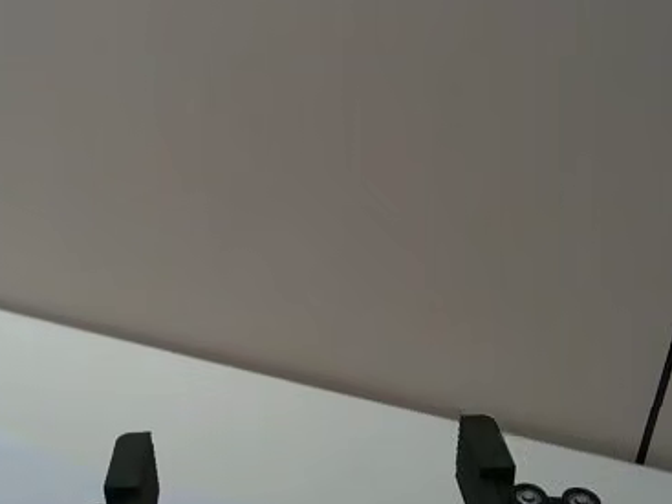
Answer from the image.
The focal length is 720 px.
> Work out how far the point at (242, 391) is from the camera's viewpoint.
0.463 meters
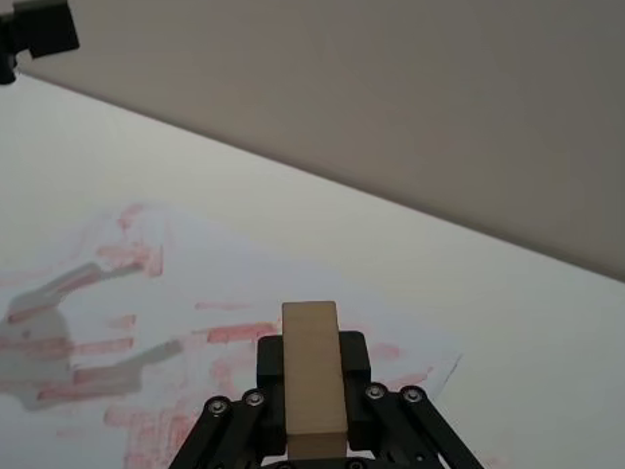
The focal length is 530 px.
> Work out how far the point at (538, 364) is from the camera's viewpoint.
0.306 meters
